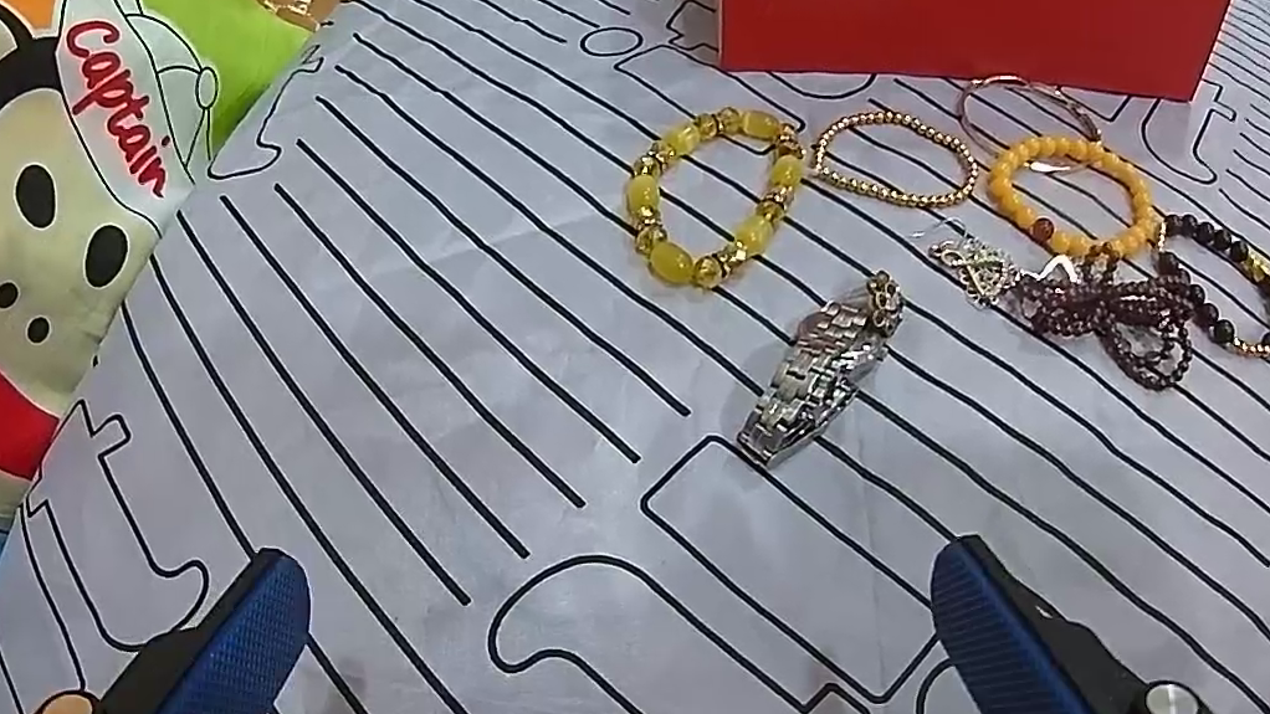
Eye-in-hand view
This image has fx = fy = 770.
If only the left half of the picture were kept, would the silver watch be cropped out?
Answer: Yes
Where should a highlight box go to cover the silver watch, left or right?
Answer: Right
